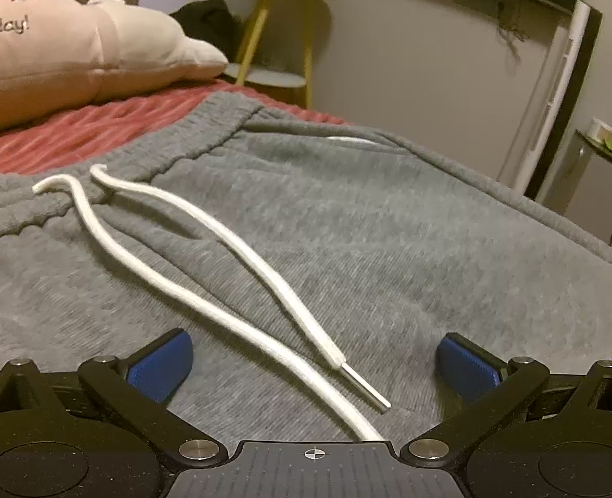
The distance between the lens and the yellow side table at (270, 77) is one hundred sixty-eight centimetres.
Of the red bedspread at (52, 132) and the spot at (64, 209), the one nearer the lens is the spot at (64, 209).
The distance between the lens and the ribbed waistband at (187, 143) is twenty-seven centimetres.
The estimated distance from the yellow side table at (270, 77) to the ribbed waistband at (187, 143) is one hundred fifty-nine centimetres.
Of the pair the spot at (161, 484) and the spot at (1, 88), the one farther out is the spot at (1, 88).
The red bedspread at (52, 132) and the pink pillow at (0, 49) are nine centimetres apart.
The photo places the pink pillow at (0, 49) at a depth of twenty centimetres.
